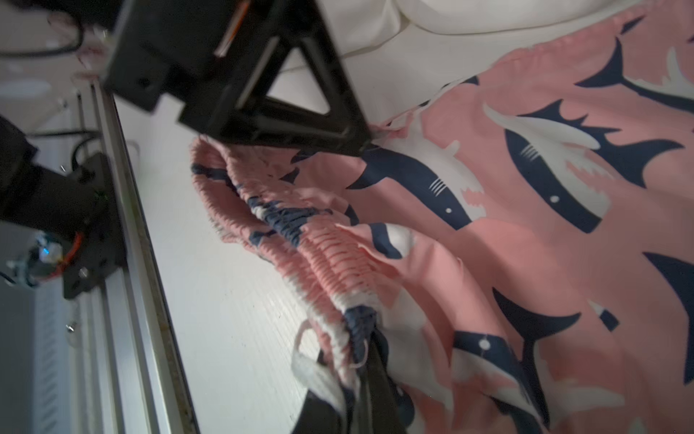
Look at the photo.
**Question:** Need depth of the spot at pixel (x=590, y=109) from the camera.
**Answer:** About 20 centimetres

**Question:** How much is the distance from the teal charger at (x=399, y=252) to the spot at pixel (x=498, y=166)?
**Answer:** Not in the image

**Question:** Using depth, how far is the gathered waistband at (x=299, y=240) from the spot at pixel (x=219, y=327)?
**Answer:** About 16 centimetres

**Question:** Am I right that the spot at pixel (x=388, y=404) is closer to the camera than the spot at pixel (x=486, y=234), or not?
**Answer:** Yep

